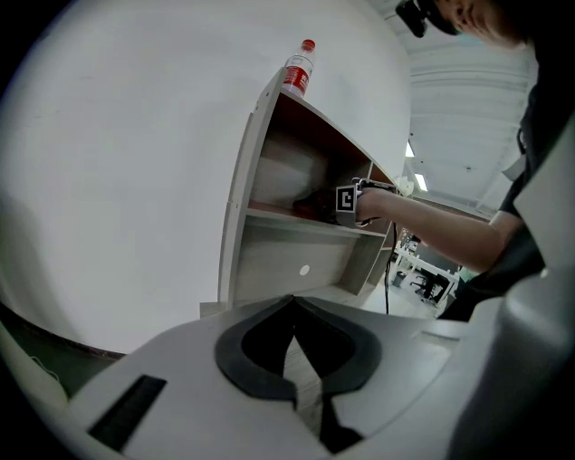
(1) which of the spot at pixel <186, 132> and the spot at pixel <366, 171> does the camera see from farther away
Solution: the spot at pixel <366, 171>
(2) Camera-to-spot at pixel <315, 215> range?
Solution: 368 mm
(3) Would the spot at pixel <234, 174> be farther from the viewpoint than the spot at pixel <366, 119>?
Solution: no
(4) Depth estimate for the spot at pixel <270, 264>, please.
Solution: 450 mm
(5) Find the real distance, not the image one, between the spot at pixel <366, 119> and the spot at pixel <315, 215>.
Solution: 502 mm
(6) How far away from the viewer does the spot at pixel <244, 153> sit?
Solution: 255 mm
